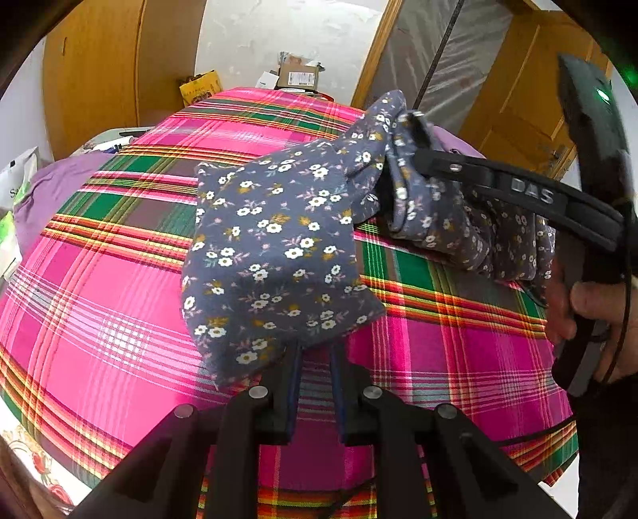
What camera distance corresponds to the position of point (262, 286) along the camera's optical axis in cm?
14.6

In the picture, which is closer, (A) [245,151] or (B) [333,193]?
(B) [333,193]

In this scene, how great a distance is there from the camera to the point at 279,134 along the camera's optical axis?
0.298 metres

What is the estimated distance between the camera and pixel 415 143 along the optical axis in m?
0.151

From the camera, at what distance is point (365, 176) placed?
0.157 meters

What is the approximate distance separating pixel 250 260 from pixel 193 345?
0.061 metres

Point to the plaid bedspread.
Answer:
(100, 319)

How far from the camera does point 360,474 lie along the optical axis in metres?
0.098

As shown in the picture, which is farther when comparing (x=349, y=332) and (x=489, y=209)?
(x=489, y=209)

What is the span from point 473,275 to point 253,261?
217mm

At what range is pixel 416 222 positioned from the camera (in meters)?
0.159

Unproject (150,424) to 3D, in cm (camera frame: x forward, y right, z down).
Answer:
(8.7, -8.5, 7.4)

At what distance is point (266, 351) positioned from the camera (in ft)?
0.390

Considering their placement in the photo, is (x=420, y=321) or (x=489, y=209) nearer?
(x=420, y=321)

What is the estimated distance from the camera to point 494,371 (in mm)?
156

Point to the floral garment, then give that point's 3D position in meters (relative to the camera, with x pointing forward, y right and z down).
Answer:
[275,256], at (0.146, -0.025, -0.014)

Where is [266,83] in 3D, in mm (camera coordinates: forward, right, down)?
(908, -247, -972)

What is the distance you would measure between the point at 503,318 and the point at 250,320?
0.783ft

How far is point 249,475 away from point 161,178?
9.91 inches
